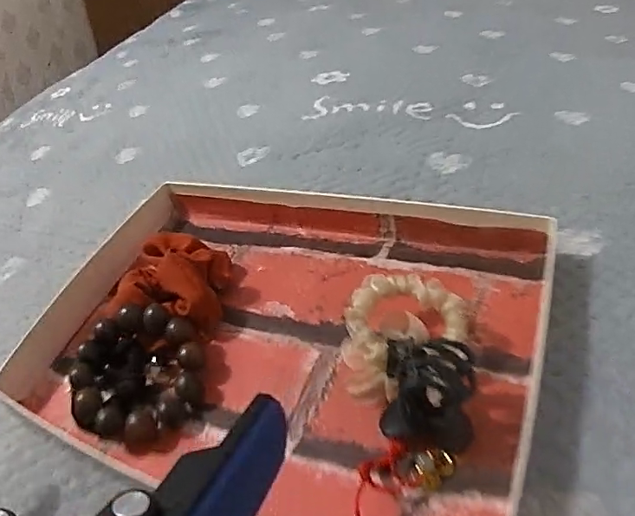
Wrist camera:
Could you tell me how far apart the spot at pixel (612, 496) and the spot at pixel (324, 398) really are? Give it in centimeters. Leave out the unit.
16.3
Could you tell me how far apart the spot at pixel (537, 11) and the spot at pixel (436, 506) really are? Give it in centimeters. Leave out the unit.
90.8
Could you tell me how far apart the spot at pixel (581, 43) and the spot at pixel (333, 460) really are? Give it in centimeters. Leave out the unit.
71.4
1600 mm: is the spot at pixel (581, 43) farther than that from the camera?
nope
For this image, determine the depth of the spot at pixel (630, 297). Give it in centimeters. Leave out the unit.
29.7
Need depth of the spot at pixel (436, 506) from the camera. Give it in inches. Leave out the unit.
9.1
